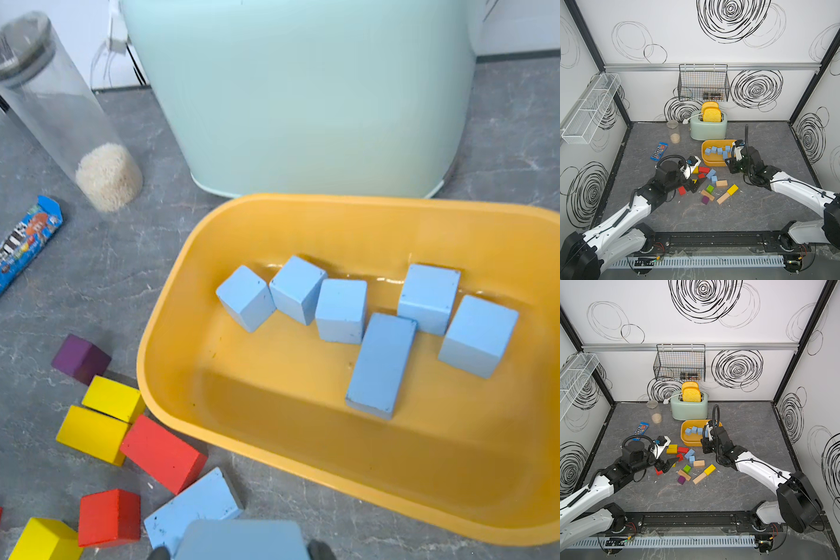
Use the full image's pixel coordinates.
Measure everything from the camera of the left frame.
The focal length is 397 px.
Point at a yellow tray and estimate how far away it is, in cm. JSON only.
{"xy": [420, 514], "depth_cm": 16.9}
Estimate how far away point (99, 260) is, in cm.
40.5
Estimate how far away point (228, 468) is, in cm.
27.2
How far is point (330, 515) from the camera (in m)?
0.240
